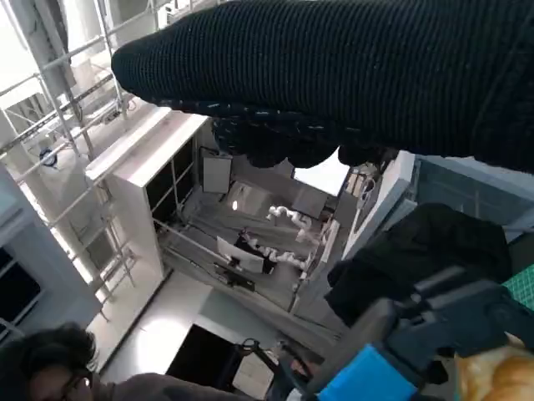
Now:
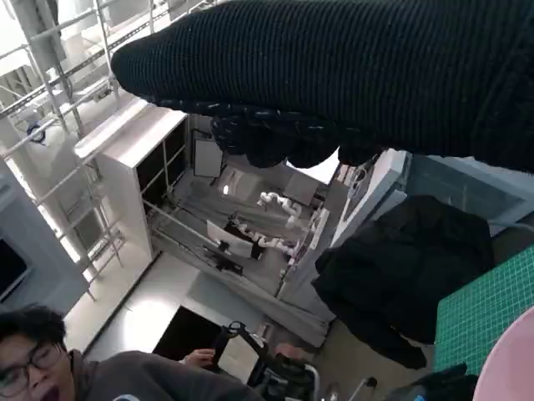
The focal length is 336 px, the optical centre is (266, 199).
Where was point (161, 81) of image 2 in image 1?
on the gripper
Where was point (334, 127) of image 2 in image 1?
on the gripper
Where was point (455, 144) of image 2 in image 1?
on the gripper
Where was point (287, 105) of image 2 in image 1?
on the gripper
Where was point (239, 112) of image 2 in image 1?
on the gripper
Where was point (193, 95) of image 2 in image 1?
on the gripper
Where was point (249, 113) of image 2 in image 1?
on the gripper
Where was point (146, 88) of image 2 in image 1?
on the gripper
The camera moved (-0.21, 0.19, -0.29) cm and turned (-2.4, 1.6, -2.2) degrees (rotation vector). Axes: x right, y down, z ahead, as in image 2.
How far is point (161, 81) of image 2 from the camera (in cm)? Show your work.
In image 1: it moves with the camera, so can't triangulate
Depth ≈ 8.3 cm
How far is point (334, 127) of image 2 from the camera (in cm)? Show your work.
In image 1: it moves with the camera, so can't triangulate
Depth ≈ 7.6 cm
